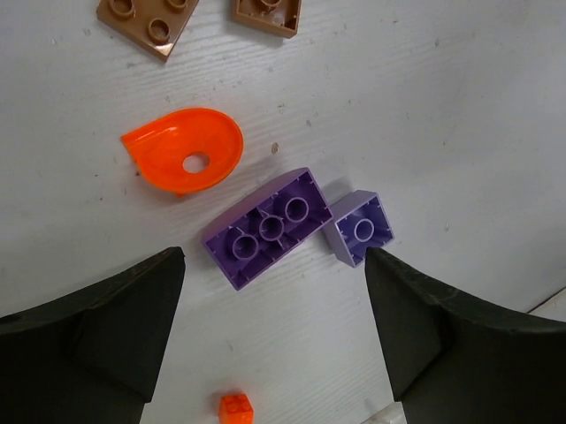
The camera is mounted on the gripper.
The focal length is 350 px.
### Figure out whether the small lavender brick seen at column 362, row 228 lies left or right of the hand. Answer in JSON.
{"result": "right"}

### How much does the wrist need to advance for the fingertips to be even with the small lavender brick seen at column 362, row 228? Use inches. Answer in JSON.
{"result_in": 1.5}

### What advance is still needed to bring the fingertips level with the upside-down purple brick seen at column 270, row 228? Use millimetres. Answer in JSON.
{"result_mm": 25}

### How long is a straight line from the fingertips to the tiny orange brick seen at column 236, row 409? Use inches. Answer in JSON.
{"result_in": 4.1}

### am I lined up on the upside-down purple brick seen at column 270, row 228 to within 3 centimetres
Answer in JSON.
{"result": true}

